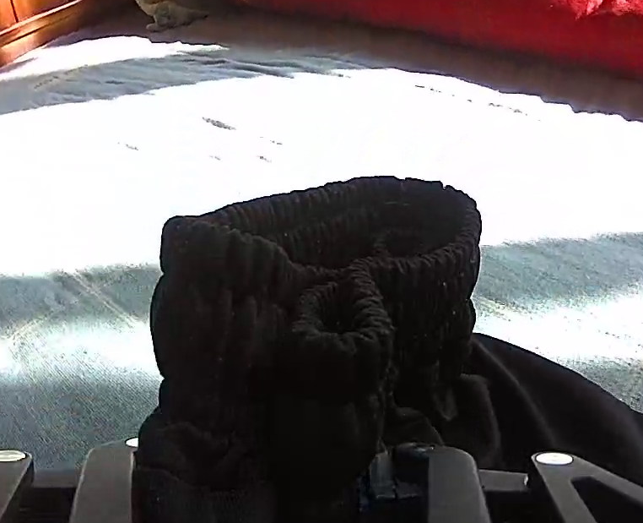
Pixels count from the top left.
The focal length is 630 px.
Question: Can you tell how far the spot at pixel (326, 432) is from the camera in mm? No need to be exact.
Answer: roughly 98 mm

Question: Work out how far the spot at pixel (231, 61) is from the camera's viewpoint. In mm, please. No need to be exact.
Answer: roughly 813 mm

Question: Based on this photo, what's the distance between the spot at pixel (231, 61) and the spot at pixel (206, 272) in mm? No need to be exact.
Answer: roughly 771 mm

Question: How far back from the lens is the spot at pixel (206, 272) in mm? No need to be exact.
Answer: roughly 99 mm

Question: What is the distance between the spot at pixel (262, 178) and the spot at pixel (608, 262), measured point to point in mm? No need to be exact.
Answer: roughly 287 mm

